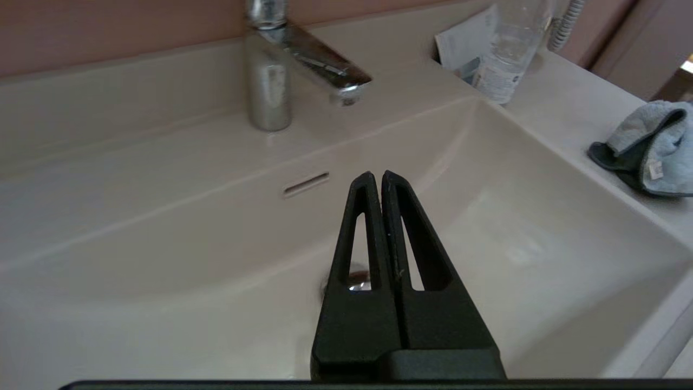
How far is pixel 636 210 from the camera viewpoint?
39.1cm

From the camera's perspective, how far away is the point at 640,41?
3.029ft

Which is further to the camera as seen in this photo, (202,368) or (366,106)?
(366,106)

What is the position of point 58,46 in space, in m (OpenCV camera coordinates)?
(-0.264, -0.140, 0.320)

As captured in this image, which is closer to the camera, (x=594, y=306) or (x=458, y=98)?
(x=594, y=306)

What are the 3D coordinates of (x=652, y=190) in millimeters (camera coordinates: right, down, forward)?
(414, -11, 472)

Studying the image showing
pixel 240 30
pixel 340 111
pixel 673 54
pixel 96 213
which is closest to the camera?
pixel 96 213

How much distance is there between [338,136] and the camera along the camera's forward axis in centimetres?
43.3

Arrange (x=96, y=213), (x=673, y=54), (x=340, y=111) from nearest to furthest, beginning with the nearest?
(x=96, y=213) < (x=340, y=111) < (x=673, y=54)

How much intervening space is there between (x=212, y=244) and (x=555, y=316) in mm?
391

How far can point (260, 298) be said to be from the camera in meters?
0.414

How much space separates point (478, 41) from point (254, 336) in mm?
521

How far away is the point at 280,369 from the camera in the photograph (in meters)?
0.361

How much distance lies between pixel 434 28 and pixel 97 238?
19.82 inches

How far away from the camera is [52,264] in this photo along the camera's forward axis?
31.0cm

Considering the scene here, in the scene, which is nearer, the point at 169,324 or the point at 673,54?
the point at 169,324

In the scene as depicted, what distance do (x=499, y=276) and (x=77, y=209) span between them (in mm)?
459

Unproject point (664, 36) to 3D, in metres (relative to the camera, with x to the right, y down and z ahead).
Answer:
(0.812, -0.416, 0.896)

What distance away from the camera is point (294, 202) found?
443 mm

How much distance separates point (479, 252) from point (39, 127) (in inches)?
19.99

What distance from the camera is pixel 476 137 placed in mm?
516

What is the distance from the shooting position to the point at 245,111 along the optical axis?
443 mm

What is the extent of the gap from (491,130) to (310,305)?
34.7cm
